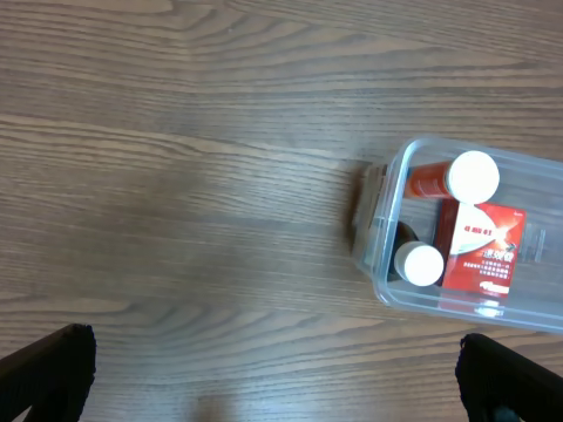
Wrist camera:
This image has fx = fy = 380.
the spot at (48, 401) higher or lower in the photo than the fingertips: lower
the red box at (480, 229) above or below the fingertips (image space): above
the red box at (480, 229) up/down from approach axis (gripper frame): down: 9.9 cm
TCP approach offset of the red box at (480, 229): 24.2 cm
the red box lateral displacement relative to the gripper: right: 19.3 cm
